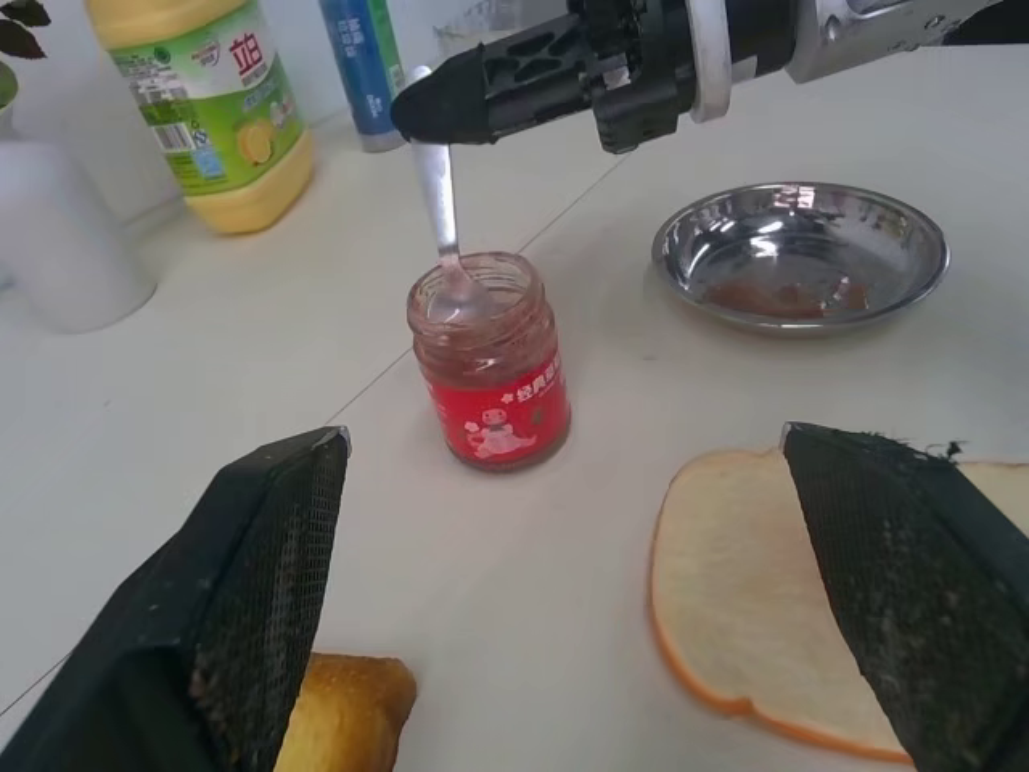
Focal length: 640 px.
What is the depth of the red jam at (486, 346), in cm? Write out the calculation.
Actual size ≈ 8.8 cm
Edge pixels: (468, 255), (510, 468)
Size in pixels = √((510 − 468)² + (468 − 255)²) = 217 px
Distance = focal length × actual size ÷ size in pixels = 640 × 8.8 ÷ 217 = 26.0 cm
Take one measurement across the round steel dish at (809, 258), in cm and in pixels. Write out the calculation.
Actual size ≈ 13.6 cm
Edge pixels: (653, 258), (947, 258)
Size in pixels = 947 − 653 = 294 px
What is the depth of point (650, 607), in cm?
20.9
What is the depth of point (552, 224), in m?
0.43
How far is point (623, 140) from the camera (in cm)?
22.3
